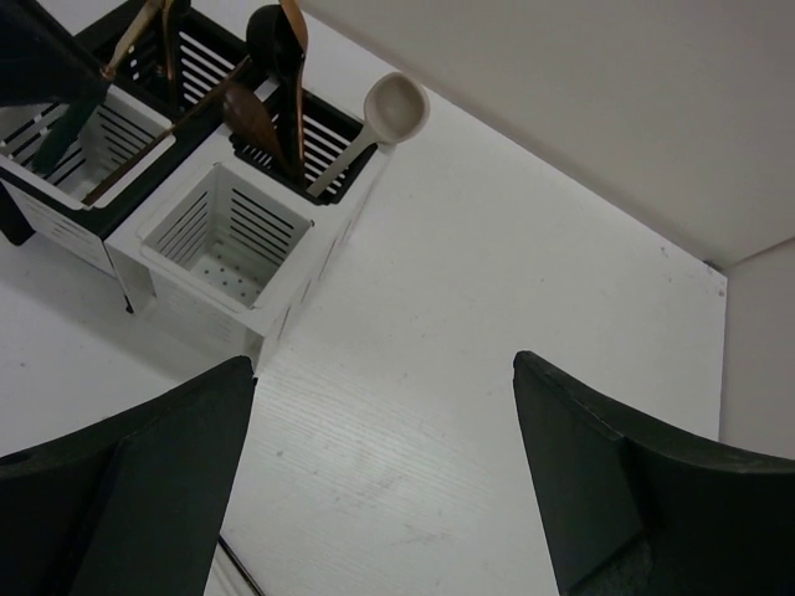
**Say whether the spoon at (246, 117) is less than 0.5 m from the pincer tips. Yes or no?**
yes

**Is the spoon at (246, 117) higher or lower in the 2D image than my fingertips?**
higher

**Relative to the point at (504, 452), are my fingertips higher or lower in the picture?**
higher

